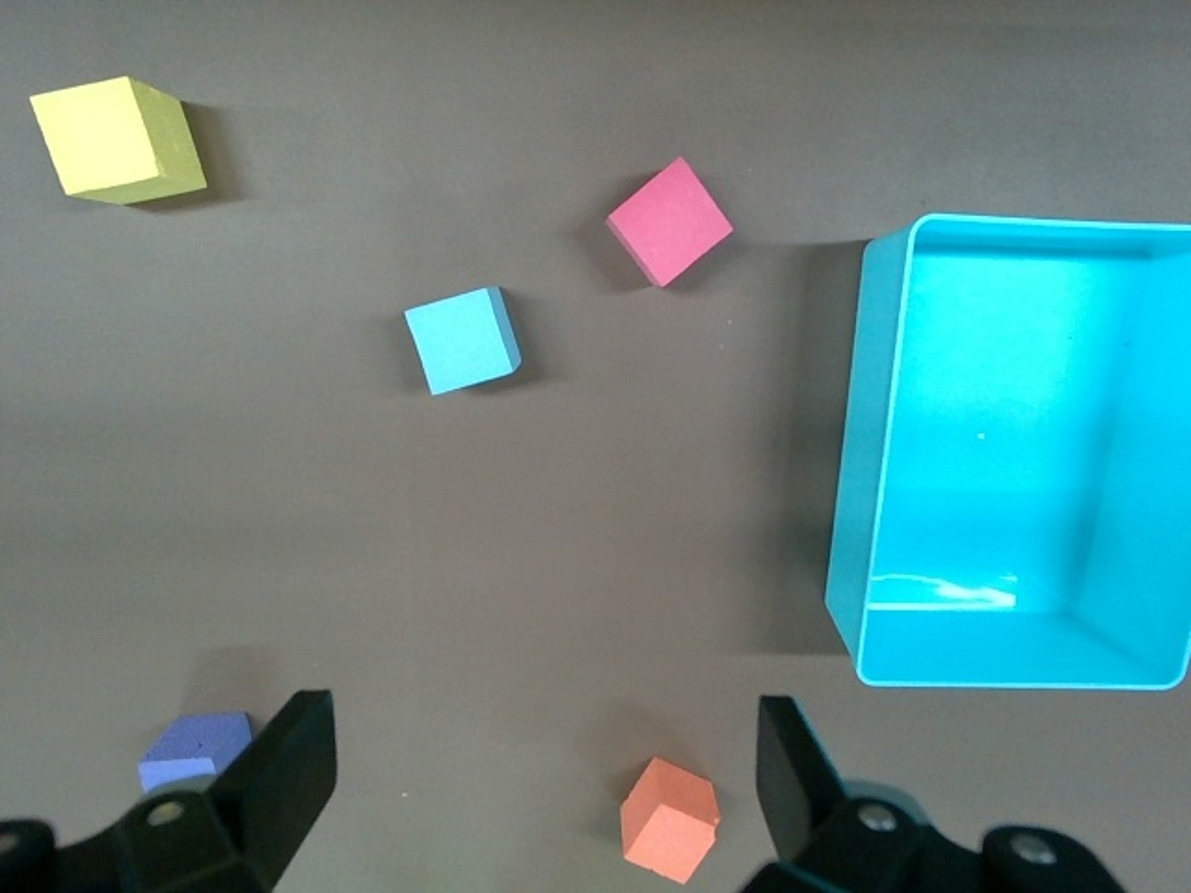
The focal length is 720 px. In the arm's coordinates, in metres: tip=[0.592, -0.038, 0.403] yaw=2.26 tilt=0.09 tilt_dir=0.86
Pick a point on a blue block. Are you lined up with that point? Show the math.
Blue block: at (466, 339)
Spot straight below the gripper: (572, 420)
Error right in the picture ~ -0.070 m
Error up in the picture ~ 0.067 m
Picture right, in the arm's axes = (cos(yaw), sin(yaw)) = (cos(2.26), sin(2.26)) = (-0.636, 0.772)
Picture up, in the arm's axes = (-sin(yaw), cos(yaw)) = (-0.772, -0.636)
Move = error right * picture right + error up * picture up = -0.070 * (-0.636, 0.772) + 0.067 * (-0.772, -0.636) = (-0.007, -0.097) m
Goal = tip + move = (0.592, -0.038) + (-0.007, -0.097) = (0.585, -0.135) m
Distance to move = sqrt((-0.007)**2 + (-0.097)**2) = 0.097 m
Lined up (within 0.02 m)? 0.097 >= 0.02, so no
